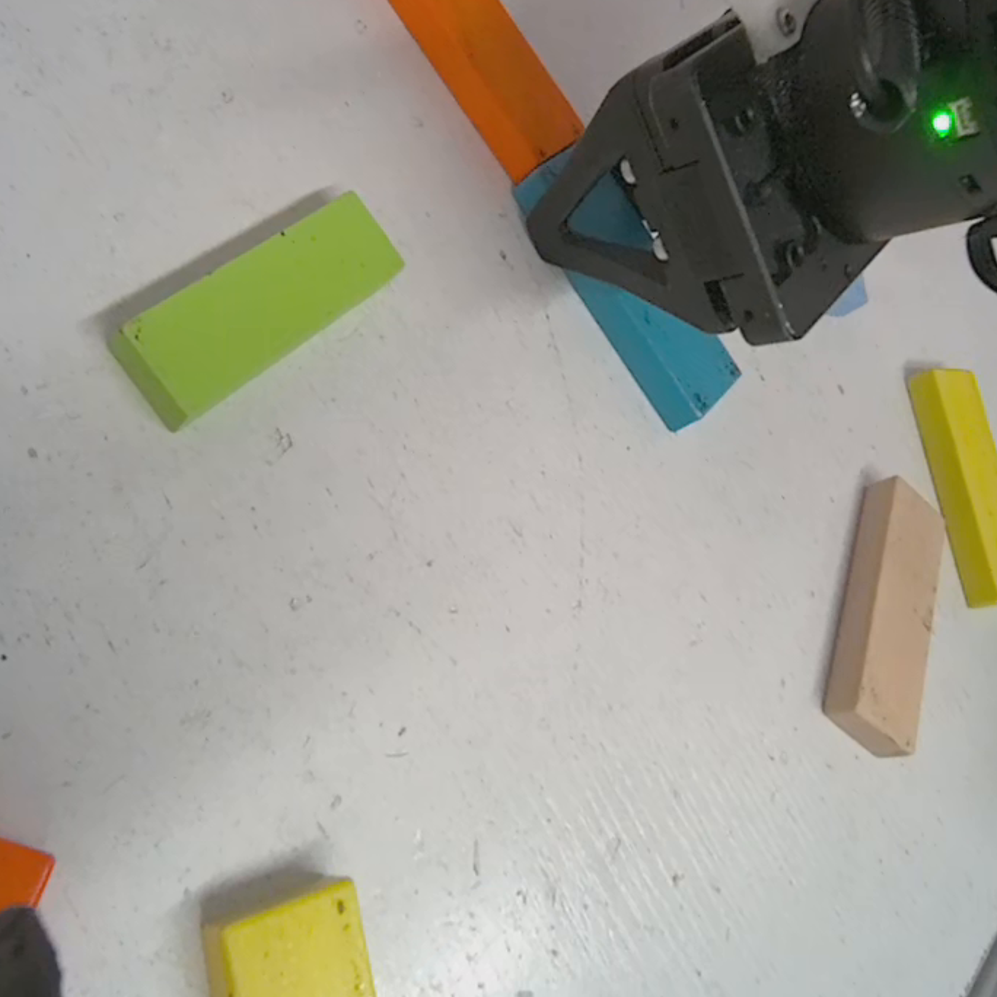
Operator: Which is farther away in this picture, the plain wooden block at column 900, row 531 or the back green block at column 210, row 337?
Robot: The plain wooden block
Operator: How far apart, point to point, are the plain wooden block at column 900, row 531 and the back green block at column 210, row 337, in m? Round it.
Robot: 0.25 meters
